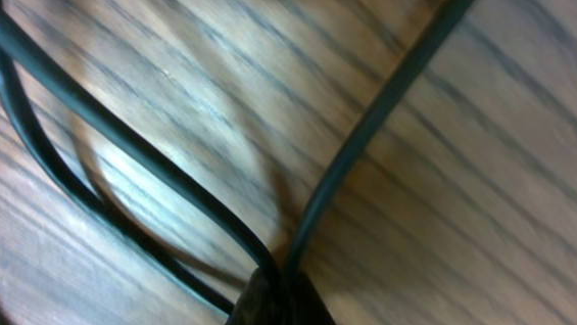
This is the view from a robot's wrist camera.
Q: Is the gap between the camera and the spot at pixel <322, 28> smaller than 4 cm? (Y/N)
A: N.
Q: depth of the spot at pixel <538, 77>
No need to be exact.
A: 6 cm.
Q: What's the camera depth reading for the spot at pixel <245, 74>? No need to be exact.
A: 7 cm.
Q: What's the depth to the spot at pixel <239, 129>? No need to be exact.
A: 8 cm.
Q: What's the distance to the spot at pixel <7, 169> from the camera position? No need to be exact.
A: 9 cm.
